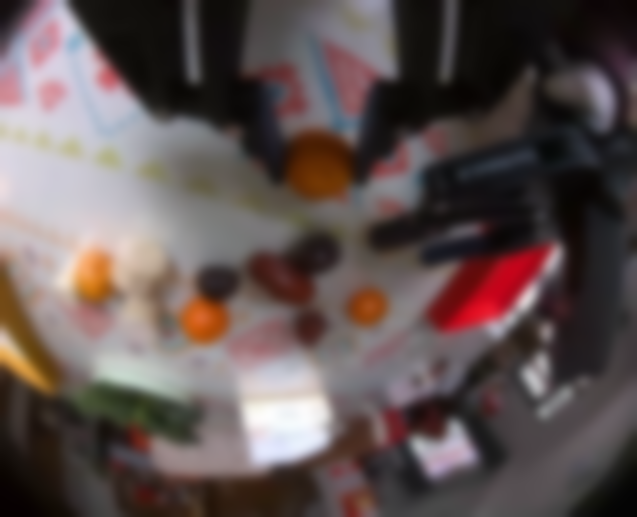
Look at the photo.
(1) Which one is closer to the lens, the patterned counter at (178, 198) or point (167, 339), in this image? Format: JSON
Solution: {"estimate": "patterned counter at (178, 198)"}
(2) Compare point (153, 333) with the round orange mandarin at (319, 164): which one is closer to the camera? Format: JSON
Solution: {"estimate": "round orange mandarin at (319, 164)"}
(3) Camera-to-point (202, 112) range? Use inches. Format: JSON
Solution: {"estimate_in": 2.6}
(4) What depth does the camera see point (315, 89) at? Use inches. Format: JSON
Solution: {"estimate_in": 4.2}
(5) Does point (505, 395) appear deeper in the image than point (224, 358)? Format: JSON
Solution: {"estimate": true}
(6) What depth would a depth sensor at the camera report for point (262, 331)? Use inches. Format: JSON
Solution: {"estimate_in": 8.0}
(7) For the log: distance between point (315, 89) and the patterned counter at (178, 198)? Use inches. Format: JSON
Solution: {"estimate_in": 3.7}
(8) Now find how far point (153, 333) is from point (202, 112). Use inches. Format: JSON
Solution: {"estimate_in": 5.6}
